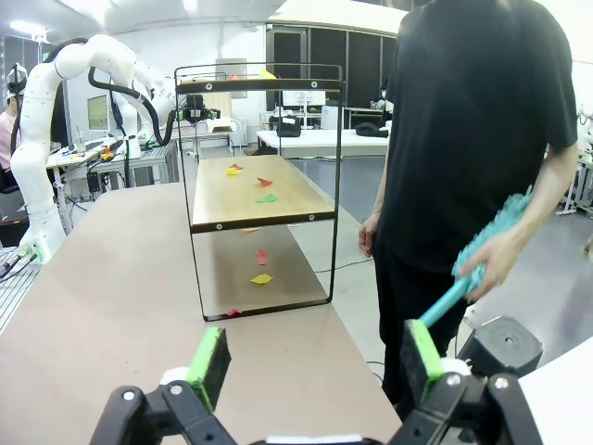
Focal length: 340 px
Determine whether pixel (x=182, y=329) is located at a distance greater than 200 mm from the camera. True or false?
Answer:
true
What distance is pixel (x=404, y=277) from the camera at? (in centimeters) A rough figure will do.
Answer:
About 71 cm.
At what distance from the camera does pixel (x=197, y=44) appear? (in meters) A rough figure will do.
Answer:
About 3.94 m.
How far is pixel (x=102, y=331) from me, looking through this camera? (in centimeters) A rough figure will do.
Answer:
The camera is 48 cm from pixel (x=102, y=331).
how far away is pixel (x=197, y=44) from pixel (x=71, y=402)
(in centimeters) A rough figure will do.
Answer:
Around 459 cm, point to point.
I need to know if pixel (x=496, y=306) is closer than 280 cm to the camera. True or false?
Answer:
true
